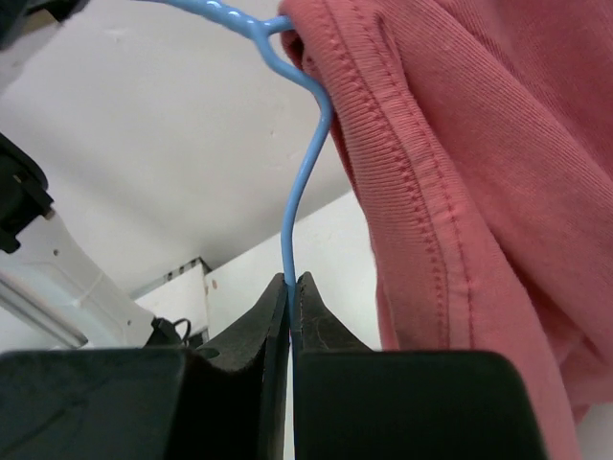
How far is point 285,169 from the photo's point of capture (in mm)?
769

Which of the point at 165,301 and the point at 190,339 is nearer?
the point at 190,339

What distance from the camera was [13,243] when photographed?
13.23 inches

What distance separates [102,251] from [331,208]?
1.575 feet

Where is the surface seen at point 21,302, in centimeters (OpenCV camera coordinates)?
(-54.0, 13.1, 70.4)

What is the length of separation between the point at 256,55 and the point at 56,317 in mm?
641

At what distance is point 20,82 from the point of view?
0.588m

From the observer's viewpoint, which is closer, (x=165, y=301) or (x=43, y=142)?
(x=43, y=142)

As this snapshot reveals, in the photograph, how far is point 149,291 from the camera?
825mm

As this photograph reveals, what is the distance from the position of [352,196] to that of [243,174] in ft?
0.731

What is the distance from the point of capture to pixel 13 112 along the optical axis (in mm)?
600

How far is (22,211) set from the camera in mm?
354

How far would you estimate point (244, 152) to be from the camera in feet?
2.403

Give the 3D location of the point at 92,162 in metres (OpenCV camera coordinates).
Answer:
(-0.388, -0.126, 0.674)

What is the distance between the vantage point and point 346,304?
56.1 cm

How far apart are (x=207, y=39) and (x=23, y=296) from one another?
580 millimetres

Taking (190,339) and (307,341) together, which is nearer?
(307,341)
